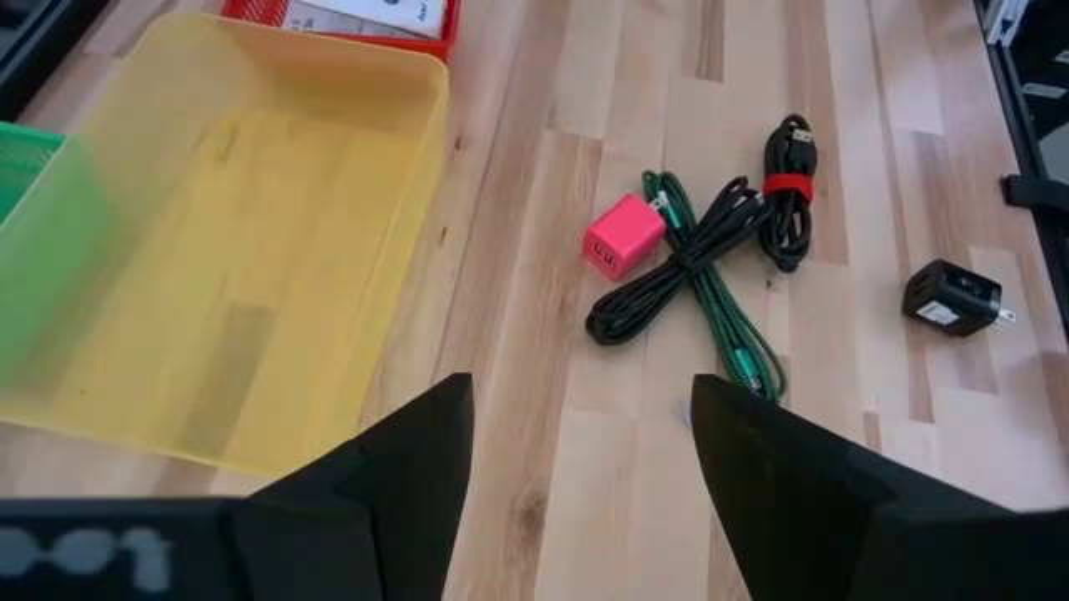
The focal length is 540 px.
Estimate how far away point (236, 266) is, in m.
0.34
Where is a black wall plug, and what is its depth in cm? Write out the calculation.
Pixel: (952, 297)
Edge pixels: (945, 333), (972, 272)
Span in the image = sqrt((972 - 945)^2 + (333 - 272)^2) = 67 px
Actual span: about 4.1 cm
Depth = focal length * actual span / span in the image = 540 * 4.1 / 67 = 33.0 cm
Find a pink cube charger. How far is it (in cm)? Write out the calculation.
Pixel: (622, 236)
Edge pixels: (592, 264), (665, 196)
Span in the image = sqrt((665 - 592)^2 + (264 - 196)^2) = 100 px
Actual span: about 6.6 cm
Depth = focal length * actual span / span in the image = 540 * 6.6 / 100 = 35.6 cm
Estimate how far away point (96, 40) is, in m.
0.41
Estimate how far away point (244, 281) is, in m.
0.33
